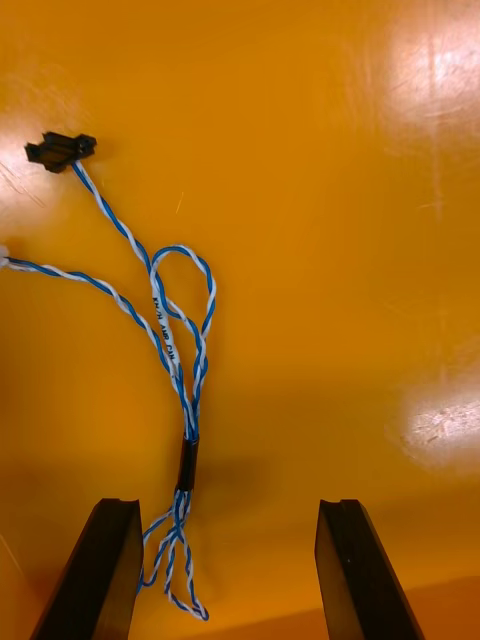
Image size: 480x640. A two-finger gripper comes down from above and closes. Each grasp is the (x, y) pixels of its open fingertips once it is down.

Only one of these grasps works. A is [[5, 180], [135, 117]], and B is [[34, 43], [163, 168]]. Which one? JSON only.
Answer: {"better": "A", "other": "slips"}

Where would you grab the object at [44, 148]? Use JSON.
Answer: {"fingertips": [[0, 92], [130, 207]]}

